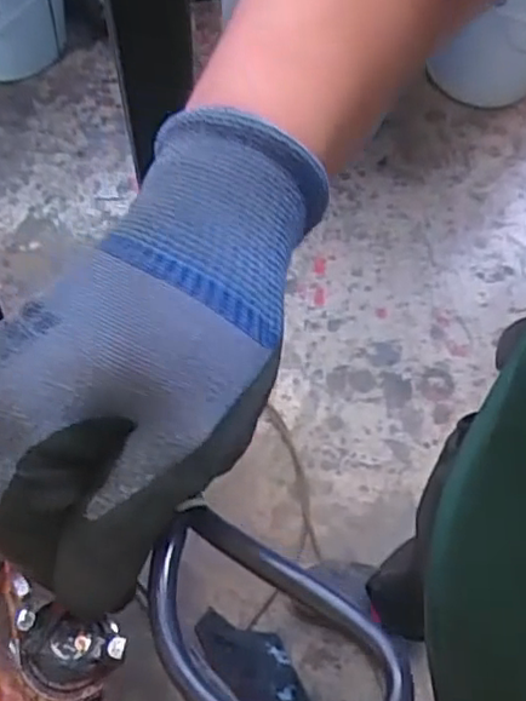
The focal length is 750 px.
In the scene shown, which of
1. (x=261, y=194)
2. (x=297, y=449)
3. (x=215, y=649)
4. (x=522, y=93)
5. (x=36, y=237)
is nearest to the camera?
(x=261, y=194)

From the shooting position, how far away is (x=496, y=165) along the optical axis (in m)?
1.71

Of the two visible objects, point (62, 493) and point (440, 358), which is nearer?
point (62, 493)

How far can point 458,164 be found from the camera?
169.7 centimetres

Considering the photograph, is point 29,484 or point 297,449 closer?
point 29,484

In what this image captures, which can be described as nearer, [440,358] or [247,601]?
[247,601]

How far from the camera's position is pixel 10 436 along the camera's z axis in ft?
0.65

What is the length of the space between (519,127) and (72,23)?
1084 mm

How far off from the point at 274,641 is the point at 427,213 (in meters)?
0.93

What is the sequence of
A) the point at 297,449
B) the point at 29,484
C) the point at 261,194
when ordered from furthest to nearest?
the point at 297,449
the point at 261,194
the point at 29,484

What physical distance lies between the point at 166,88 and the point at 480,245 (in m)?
1.09

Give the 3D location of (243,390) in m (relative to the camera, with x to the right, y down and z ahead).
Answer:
(-0.006, 0.011, 0.210)

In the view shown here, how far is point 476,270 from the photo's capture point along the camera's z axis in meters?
1.61

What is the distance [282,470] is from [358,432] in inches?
6.56

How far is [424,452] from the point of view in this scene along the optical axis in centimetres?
145.7

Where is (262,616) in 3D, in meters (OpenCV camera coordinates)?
(-0.001, 0.473, 1.325)

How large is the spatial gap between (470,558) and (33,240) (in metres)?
1.42

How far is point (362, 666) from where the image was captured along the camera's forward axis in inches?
52.75

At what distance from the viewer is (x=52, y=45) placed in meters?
1.72

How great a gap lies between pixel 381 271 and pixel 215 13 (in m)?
0.88

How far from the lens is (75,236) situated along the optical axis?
1.61 meters

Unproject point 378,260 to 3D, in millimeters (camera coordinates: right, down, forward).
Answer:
(236, -183, 1575)

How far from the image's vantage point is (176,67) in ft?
2.24
